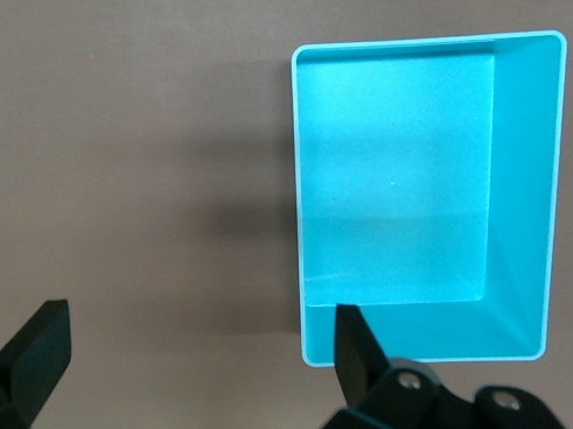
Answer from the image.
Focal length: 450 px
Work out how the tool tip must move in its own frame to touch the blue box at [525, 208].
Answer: 310 mm right, 33 mm down, 290 mm forward.
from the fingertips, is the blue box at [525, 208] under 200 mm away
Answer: No.
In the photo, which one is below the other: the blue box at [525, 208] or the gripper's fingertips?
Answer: The gripper's fingertips.
